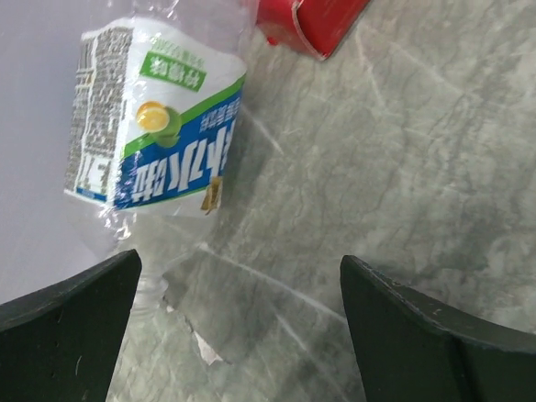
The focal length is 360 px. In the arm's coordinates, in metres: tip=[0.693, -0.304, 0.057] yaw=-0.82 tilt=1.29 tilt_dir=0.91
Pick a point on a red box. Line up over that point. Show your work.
Red box: pixel (312, 26)
Where the gripper would land: (267, 276)
Error right in the image ≈ 0.039 m
Error up in the image ≈ 0.110 m
Image right, in the arm's axes = (cos(yaw), sin(yaw)) = (cos(-0.82), sin(-0.82)) = (0.682, -0.731)
Image up, in the arm's axes = (-sin(yaw), cos(yaw)) = (0.731, 0.682)
Move = error right × image right + error up × image up = 0.039 × (0.682, -0.731) + 0.110 × (0.731, 0.682) = (0.107, 0.047) m
New position = tip + move = (0.693, -0.304) + (0.107, 0.047) = (0.800, -0.257) m
Length of the move = √(0.107² + 0.047²) = 0.117 m
Lined up already (within 0.02 m)? 0.117 ≥ 0.02, so no
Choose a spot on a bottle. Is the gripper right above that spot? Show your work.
Bottle: pixel (161, 71)
Where the gripper would land: (267, 276)
Error right in the image ≈ -0.003 m
Error up in the image ≈ 0.059 m
Image right, in the arm's axes = (cos(yaw), sin(yaw)) = (cos(-0.82), sin(-0.82)) = (0.682, -0.731)
Image up, in the arm's axes = (-sin(yaw), cos(yaw)) = (0.731, 0.682)
Move = error right × image right + error up × image up = -0.003 × (0.682, -0.731) + 0.059 × (0.731, 0.682) = (0.041, 0.042) m
New position = tip + move = (0.693, -0.304) + (0.041, 0.042) = (0.734, -0.262) m
Length of the move = √(0.041² + 0.042²) = 0.059 m
Lined up (within 0.02 m)? 0.059 ≥ 0.02, so no
